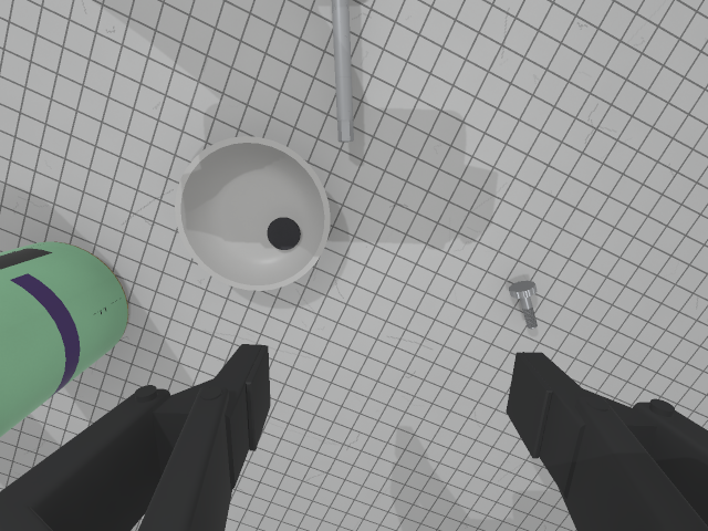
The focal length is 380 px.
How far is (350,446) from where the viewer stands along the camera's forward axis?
0.837 ft

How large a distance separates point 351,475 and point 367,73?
252mm

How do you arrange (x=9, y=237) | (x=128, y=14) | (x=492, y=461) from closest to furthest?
1. (x=128, y=14)
2. (x=9, y=237)
3. (x=492, y=461)

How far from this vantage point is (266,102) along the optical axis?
7.72 inches

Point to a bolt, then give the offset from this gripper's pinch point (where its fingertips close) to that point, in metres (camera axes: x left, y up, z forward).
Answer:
[526, 304], offset (-0.087, 0.013, 0.097)

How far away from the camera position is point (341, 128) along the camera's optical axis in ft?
0.616

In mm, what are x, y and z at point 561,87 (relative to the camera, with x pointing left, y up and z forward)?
(-107, 91, 195)

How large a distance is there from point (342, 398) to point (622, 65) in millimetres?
242

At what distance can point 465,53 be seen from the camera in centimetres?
19.0

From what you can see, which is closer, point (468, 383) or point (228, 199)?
point (228, 199)

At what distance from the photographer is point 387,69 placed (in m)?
0.192

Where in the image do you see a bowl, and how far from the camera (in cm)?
[245,208], 20.7 cm

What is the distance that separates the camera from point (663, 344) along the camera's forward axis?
23.5cm

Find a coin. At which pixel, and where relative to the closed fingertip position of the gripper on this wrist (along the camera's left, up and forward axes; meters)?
(283,233), offset (0.050, 0.053, 0.088)

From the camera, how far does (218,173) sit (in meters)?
0.198

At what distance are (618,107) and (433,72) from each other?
0.326 feet

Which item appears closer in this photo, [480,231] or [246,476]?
[480,231]

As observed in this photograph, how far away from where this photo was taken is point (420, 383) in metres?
0.242

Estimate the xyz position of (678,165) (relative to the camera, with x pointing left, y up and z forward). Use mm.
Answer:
(-176, 54, 206)

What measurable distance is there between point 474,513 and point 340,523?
96 millimetres
